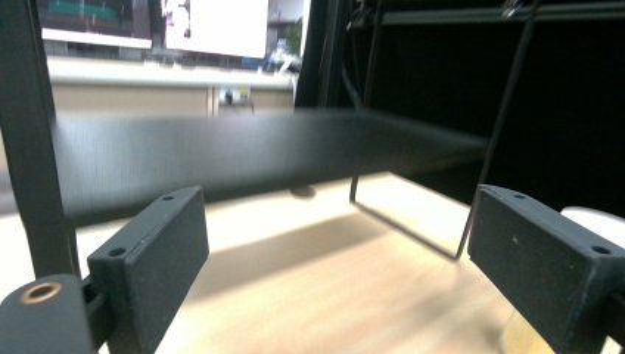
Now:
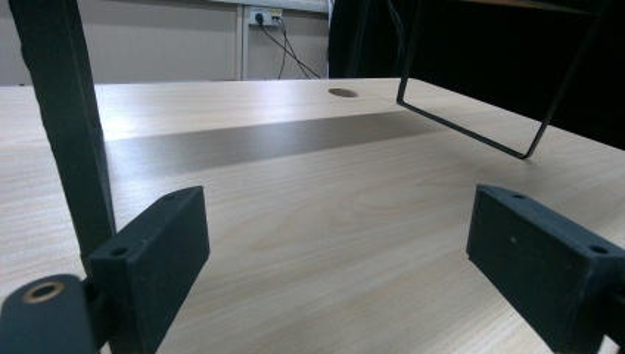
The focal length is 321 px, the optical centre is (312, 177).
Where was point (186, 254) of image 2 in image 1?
on the gripper
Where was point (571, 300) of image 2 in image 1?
on the gripper
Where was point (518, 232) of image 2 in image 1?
on the gripper
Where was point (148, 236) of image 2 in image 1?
on the gripper
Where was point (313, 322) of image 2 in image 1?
out of view
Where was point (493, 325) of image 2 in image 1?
out of view
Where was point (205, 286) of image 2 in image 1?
out of view
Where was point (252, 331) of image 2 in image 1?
out of view
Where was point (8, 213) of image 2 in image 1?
out of view
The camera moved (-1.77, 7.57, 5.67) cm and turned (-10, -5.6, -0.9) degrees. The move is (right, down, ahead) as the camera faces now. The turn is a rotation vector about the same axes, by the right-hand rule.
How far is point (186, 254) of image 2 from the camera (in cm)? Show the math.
In image 1: it moves with the camera, so can't triangulate
Estimated depth ≈ 8.4 cm
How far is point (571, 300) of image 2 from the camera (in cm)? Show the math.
In image 1: it moves with the camera, so can't triangulate
Estimated depth ≈ 6.9 cm
